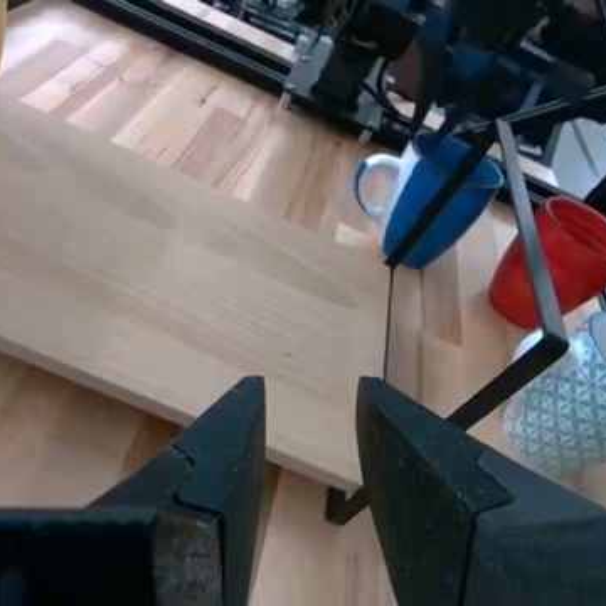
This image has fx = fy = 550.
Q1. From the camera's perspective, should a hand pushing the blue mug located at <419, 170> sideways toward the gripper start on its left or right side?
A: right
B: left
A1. A: right

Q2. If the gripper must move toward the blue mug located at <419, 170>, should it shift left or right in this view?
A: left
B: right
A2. B: right

